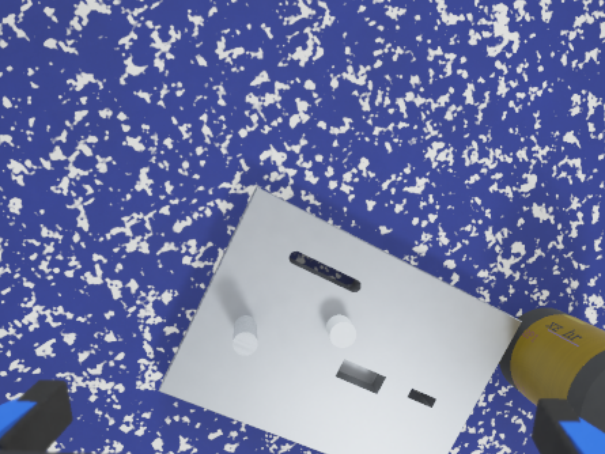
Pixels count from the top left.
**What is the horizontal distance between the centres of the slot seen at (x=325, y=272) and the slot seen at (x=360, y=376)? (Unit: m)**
0.061 m

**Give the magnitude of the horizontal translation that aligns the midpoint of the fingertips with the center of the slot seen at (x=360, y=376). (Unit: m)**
0.073 m

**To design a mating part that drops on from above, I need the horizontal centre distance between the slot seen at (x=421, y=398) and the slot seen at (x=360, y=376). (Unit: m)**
0.038 m

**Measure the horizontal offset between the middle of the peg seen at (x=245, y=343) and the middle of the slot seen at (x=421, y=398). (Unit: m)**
0.106 m

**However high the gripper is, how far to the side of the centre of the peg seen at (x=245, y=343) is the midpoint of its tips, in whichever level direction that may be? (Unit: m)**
0.028 m

